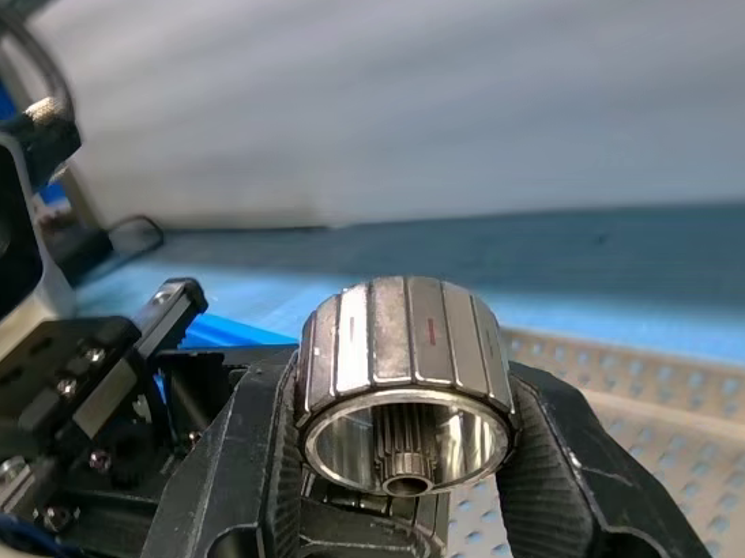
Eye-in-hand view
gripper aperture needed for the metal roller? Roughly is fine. 3cm
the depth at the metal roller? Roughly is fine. 9cm
